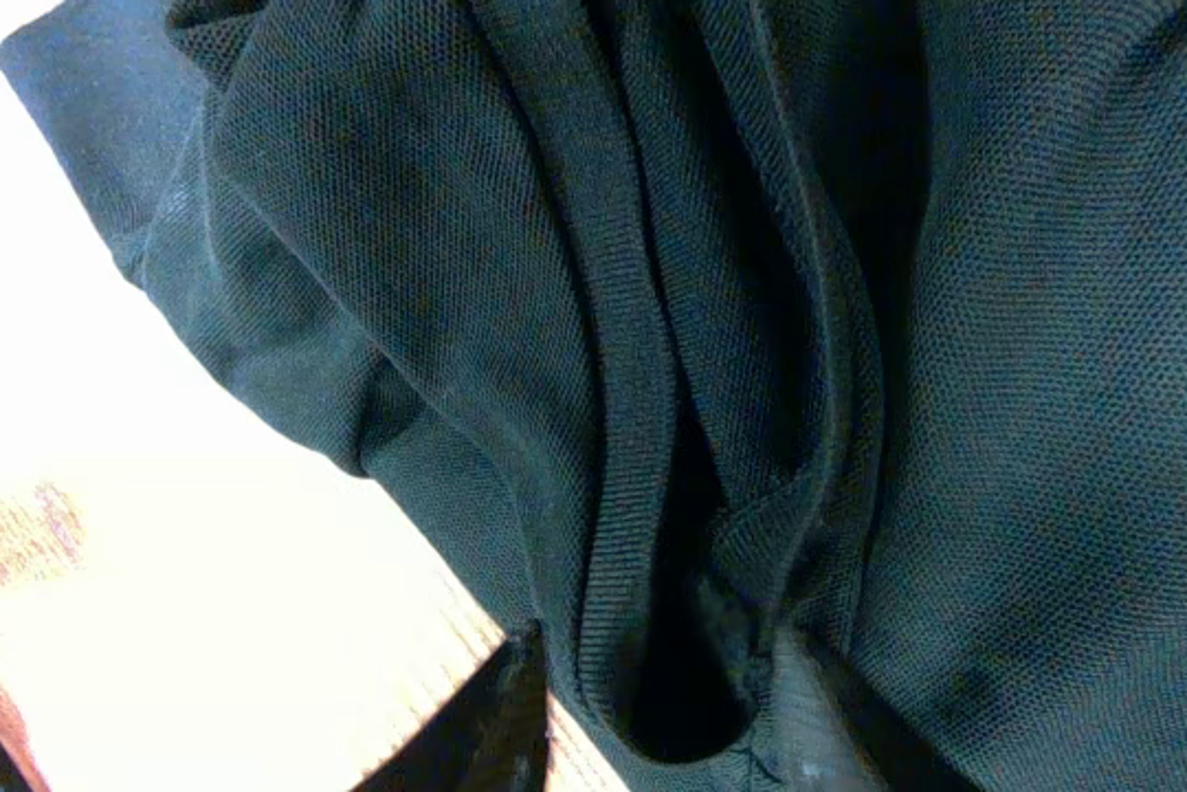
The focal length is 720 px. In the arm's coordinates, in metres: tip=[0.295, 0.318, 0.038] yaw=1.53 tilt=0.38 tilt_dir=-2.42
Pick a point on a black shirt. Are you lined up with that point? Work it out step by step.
Black shirt: at (1038, 397)
Where the gripper would land: (706, 604)
Error right in the picture ≈ 0.045 m
Error up in the picture ≈ 0.035 m
Picture right, in the arm's axes = (cos(yaw), sin(yaw)) = (cos(1.53), sin(1.53)) = (0.041, 0.999)
Picture up, in the arm's axes = (-sin(yaw), cos(yaw)) = (-0.999, 0.041)
Move = error right × picture right + error up × picture up = 0.045 × (0.041, 0.999) + 0.035 × (-0.999, 0.041) = (-0.033, 0.046) m
New position = tip + move = (0.295, 0.318) + (-0.033, 0.046) = (0.262, 0.364) m
Distance to move = √((-0.033)² + 0.046²) = 0.057 m
Lined up (within 0.02 m)? 0.057 ≥ 0.02, so no
